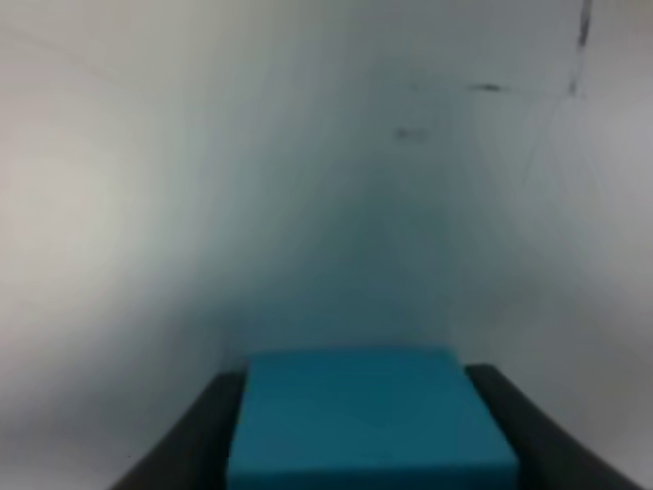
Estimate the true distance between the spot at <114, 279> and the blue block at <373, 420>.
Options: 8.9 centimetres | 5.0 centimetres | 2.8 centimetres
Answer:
5.0 centimetres
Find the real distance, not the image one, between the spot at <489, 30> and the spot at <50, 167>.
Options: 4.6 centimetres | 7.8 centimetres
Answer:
7.8 centimetres
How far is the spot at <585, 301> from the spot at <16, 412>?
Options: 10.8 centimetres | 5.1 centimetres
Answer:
10.8 centimetres
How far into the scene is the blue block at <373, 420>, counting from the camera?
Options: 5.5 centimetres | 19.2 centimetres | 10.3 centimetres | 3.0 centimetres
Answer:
10.3 centimetres
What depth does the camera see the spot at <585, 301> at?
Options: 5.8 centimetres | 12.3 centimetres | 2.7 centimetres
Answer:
12.3 centimetres
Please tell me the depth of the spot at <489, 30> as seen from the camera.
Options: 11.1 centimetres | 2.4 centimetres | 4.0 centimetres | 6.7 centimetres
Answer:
11.1 centimetres
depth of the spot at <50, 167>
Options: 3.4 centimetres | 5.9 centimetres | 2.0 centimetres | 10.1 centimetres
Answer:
10.1 centimetres
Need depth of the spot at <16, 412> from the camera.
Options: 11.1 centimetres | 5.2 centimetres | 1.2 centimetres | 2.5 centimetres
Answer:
11.1 centimetres
